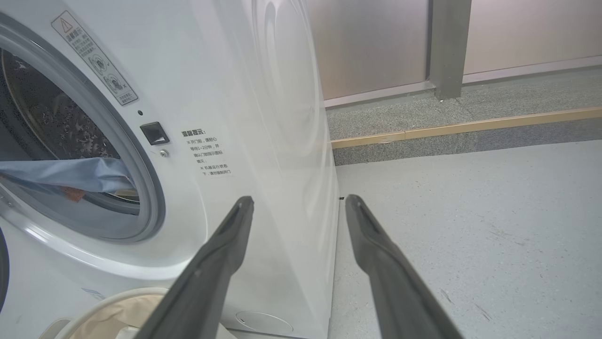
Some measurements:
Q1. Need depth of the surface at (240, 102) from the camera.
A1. It's about 0.199 metres away.

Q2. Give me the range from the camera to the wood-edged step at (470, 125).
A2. The camera is 0.794 metres from the wood-edged step at (470, 125).

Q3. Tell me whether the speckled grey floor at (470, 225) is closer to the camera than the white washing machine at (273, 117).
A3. No.

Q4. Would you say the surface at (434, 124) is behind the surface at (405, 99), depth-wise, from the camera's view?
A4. No.

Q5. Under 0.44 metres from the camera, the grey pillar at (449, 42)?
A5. No.

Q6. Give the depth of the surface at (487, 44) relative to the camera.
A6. I'd say 0.931 metres.

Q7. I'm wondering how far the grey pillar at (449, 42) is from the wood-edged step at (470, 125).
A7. 0.344 metres or so.

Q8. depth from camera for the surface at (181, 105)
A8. The surface at (181, 105) sits about 0.188 metres away.

